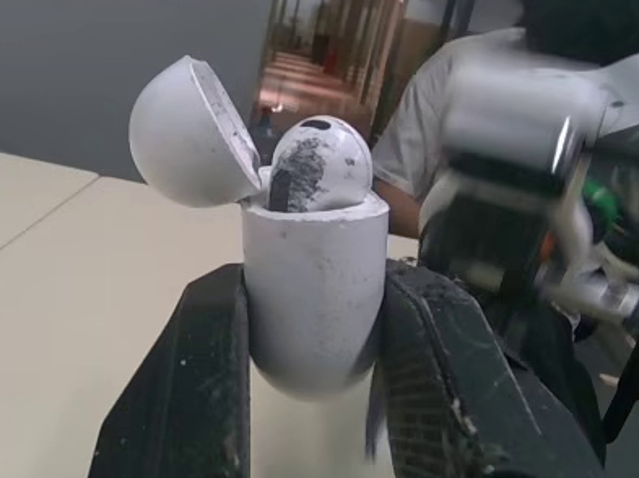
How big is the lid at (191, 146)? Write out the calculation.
Physical span ≈ 1.9 cm
Edges: (153, 80), (225, 204)
Apparent span = √((225 − 153)² + (204 − 80)²) = 143 px
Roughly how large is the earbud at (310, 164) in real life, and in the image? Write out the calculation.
Physical span ≈ 1.3 cm
Edges: (272, 164), (371, 164)
Apparent span = 371 − 272 = 99 px
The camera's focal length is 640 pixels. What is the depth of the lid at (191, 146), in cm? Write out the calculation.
Distance from the camera = focal length × physical span / apparent span = 640 × 1.9 / 143 = 8.5 cm
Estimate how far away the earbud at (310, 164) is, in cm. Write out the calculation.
Distance from the camera = focal length × physical span / apparent span = 640 × 1.3 / 99 = 8.4 cm
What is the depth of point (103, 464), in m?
0.063
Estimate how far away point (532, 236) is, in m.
0.216
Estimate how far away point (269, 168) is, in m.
0.086
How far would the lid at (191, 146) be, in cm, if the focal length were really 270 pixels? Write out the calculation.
Distance from the camera = focal length × physical span / apparent span = 270 × 1.9 / 143 = 3.6 cm
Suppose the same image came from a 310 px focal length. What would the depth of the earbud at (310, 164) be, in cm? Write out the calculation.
Distance from the camera = focal length × physical span / apparent span = 310 × 1.3 / 99 = 4.1 cm
